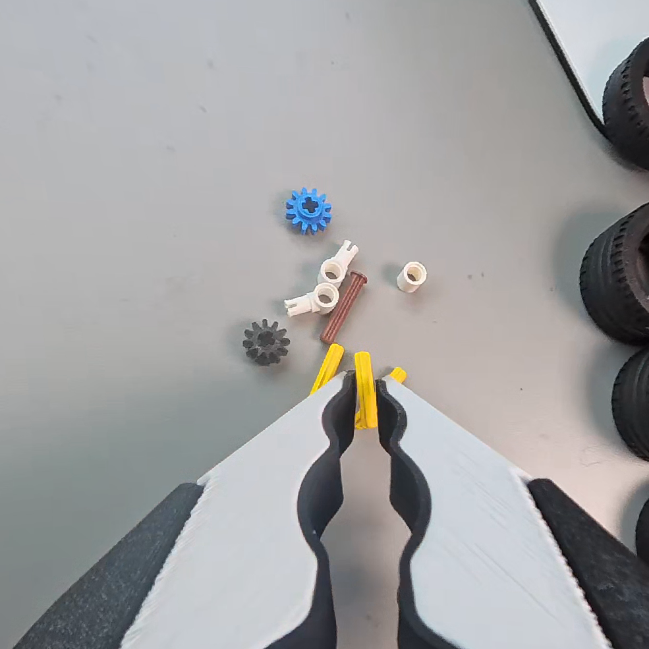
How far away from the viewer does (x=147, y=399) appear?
155 mm

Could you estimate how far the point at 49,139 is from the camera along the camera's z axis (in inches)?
6.82

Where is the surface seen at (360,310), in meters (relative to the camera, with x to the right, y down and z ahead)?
(0.013, -0.002, 0.172)

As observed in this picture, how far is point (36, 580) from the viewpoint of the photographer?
0.450 feet

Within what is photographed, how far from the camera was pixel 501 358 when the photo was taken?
0.173 m

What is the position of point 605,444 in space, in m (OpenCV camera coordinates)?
(0.097, 0.042, 0.169)

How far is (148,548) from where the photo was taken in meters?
0.079

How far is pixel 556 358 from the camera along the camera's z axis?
17.6cm

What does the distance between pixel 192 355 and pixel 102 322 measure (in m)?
0.026

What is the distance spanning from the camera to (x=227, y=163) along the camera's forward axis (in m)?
0.179

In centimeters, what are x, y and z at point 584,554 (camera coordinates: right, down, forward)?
(4.0, 3.5, 7.2)

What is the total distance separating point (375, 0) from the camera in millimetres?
203

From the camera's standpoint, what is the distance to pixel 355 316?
0.560ft
